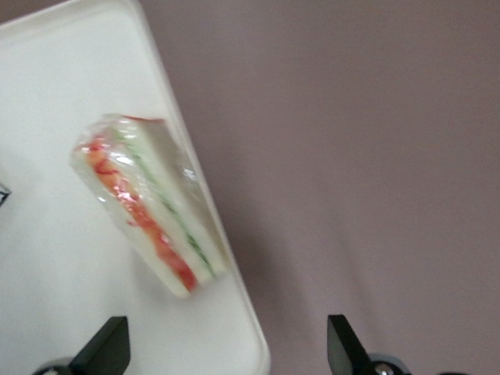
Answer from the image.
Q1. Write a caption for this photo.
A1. A wrapped sandwich sits on a white tray below a robot gripper.

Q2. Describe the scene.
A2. A plastic-wrapped sandwich with red and green fillings lies near the edge of a white tray. The tray rests on a plain brownish-mauve surface. Two dark gripper fingers show at the bottom of the view.

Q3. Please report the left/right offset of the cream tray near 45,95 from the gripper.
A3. The side offset from the fingertips to the cream tray near 45,95 works out to 7.3 inches to the left.

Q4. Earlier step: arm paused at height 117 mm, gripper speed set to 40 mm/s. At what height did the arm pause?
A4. 117 mm

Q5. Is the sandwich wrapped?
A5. Yes, it is in clear plastic wrap.

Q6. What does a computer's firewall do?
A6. It filters network traffic to block unwanted connections.

